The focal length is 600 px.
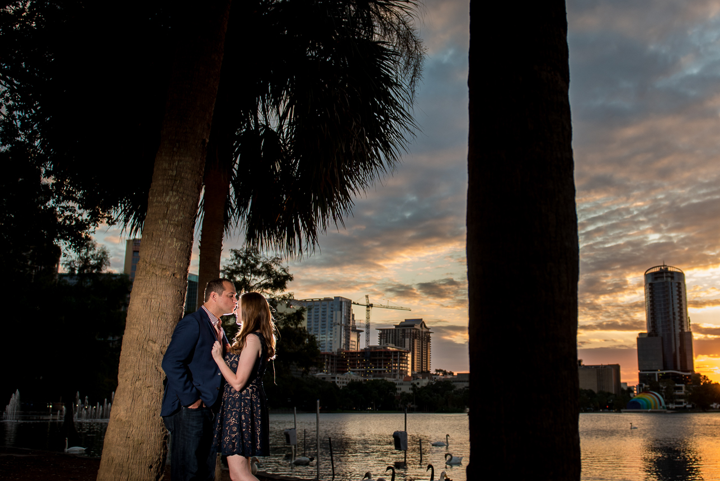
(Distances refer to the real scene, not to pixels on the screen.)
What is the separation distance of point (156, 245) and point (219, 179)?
2574 mm

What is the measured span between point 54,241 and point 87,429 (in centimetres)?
3417

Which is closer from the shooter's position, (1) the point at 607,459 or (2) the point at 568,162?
(2) the point at 568,162

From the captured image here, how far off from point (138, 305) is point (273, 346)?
1009 mm

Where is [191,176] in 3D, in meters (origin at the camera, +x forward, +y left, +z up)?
(4.76, 1.26, 0.49)

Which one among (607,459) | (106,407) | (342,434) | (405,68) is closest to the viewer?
(405,68)

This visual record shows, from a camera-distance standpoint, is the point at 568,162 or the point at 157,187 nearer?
the point at 568,162

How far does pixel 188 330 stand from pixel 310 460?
1856 cm

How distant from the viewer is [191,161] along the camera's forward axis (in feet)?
15.7

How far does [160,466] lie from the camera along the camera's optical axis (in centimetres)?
441

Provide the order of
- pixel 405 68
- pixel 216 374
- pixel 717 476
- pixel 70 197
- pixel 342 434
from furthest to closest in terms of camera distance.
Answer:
pixel 342 434 > pixel 717 476 > pixel 70 197 > pixel 405 68 > pixel 216 374

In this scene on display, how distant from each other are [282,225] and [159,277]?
333 centimetres

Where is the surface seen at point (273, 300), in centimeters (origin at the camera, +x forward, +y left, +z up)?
(1975, 271, -192)

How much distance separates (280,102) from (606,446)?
4022 cm

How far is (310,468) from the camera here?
69.8 ft

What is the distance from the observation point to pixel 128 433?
14.4 ft

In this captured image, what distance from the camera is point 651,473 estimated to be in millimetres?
21627

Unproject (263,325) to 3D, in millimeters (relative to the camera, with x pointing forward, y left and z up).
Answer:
(4394, 673, -605)

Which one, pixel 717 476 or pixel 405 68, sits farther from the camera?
pixel 717 476

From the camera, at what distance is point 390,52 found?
7074 mm

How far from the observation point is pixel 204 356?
423 centimetres

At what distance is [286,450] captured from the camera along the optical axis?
3105 cm

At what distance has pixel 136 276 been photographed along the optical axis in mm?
4633
